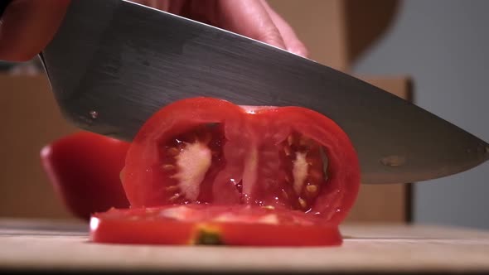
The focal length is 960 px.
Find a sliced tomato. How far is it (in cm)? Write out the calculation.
Location: (212, 227)
Edge pixels: (90, 224), (339, 232)
Size in the image = sqrt((339 - 90)**2 + (232 - 224)**2) = 249 px
Physical size ~ 7.4 cm
Distance from the camera = focal length * physical size / size in the image = 960 * 7.4 / 249 = 28.5 cm
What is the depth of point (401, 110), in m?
0.35
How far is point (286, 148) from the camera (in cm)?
32.9
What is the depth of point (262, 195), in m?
0.33
